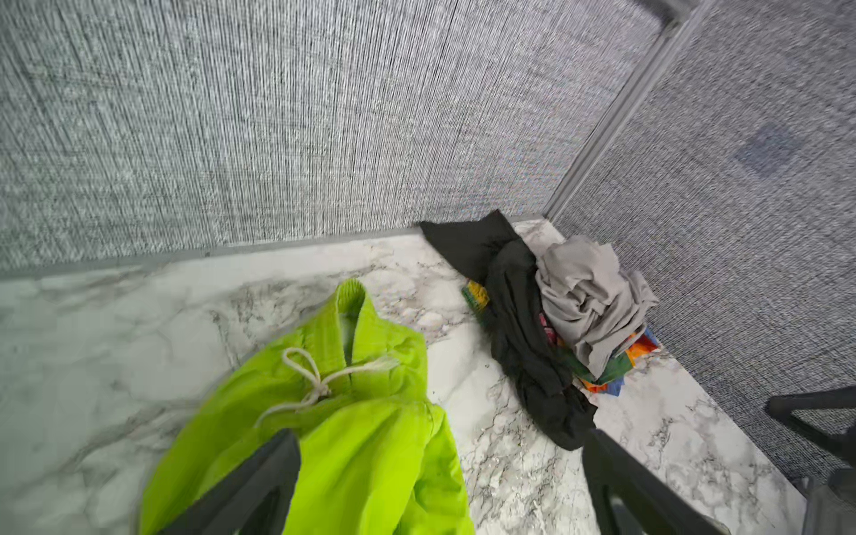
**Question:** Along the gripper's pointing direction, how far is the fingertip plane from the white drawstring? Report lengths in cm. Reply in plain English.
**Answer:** Moving straight along its axis, the tool tip reaches the level of the white drawstring after 21.2 cm.

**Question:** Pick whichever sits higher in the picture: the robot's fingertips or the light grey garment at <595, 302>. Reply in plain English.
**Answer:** The light grey garment at <595, 302> is higher in the picture.

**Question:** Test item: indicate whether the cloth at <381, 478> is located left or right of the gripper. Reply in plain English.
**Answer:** Measured against the claw, the cloth at <381, 478> lies left.

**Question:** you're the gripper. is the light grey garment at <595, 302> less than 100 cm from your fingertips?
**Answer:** Yes.

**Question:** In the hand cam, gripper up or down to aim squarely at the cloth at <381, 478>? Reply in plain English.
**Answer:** Pointing the TCP at the cloth at <381, 478> means moving it in the image down.

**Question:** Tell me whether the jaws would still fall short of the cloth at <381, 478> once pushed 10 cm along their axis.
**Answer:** No.

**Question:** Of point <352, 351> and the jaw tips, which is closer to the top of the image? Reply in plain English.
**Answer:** Point <352, 351> is nearer the top of the image than the jaw tips.

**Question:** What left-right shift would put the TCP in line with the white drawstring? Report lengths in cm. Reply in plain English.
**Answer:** The side-to-side move that centers the gripper on the white drawstring is 6.0 cm left.

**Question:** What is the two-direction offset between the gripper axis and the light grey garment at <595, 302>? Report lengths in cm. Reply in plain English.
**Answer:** The alignment correction needed for the light grey garment at <595, 302> in gripper coordinates is 24.8 cm right and 15.7 cm down.

